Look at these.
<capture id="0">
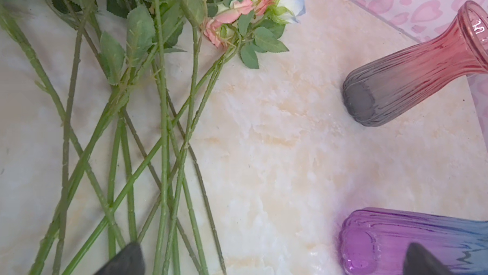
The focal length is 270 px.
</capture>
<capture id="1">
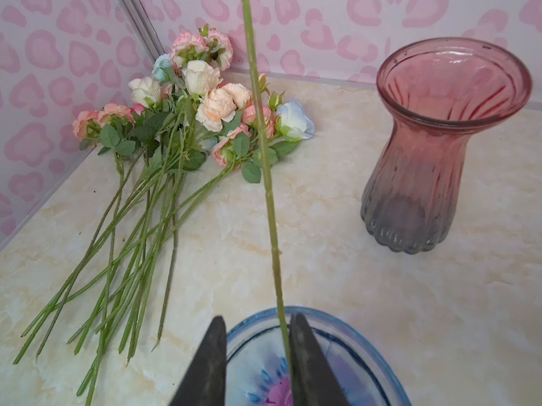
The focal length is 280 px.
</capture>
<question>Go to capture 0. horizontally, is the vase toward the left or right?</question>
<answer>right</answer>
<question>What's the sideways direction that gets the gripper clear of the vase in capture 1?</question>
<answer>left</answer>
